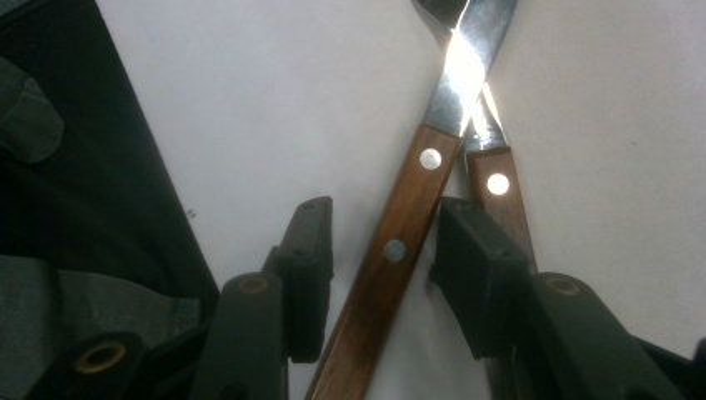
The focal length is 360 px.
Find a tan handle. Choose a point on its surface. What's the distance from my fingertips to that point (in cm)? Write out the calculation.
Where the fingertips would meet: at (381, 221), depth: about 11.2 cm
Tan handle: at (357, 342), depth: about 10.5 cm
Forward = object depth - fingertip depth = 10.5 - 11.2 = -0.7 cm
Right of the fingertips: about -0.7 cm
Down from the fingertips: about 3.5 cm
Distance = sqrt(forward^2 + right^2 + down^2) = sqrt((-0.7)^2 + (-0.7)^2 + 3.5^2) = 3.6 cm
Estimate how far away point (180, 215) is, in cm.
12.5
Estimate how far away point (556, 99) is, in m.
0.113
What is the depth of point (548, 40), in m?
0.114
